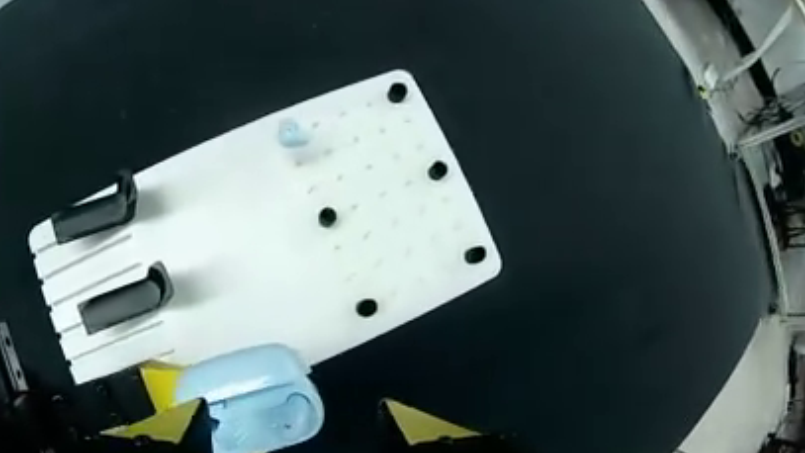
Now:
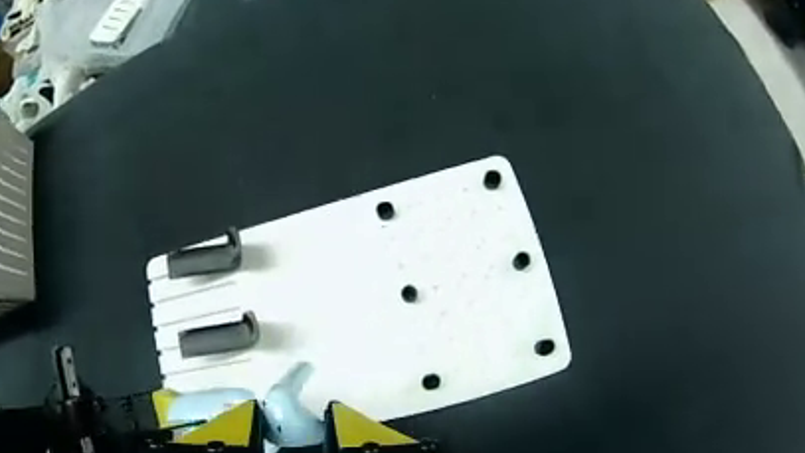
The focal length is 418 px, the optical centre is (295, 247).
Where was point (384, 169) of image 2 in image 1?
[279, 92]
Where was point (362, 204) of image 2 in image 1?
[261, 130]
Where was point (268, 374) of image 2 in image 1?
[186, 333]
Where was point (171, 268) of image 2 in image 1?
[57, 232]
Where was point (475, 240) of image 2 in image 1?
[387, 155]
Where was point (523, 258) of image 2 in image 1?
[438, 167]
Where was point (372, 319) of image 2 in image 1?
[292, 250]
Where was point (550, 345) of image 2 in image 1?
[481, 252]
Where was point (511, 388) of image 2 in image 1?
[448, 302]
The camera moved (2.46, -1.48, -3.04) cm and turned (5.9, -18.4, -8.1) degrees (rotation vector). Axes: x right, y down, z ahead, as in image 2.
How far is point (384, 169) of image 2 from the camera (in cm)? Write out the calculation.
Match in image 1: (279, 92)
Lens distortion: too large to triangulate
Estimated depth ≈ 30.5 cm
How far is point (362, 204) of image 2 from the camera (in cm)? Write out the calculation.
Match in image 1: (261, 130)
Lens distortion: small
Corrected for the turn = (261, 130) rotated by (-5.9, 18.4, 8.1) degrees = (410, 179)
Disparity in x = 410 - 362 = 48 px
Pixels from centre = 410 - 295 = 115 px
Depth = (focal length · move right - pixels from centre · move ahead) / disparity = (418 · 2.46 - 115 · (-3.04)) / 48 = (1028.28 - (-349.6)) / 48 = 1377.88 / 48 = 28.7 cm
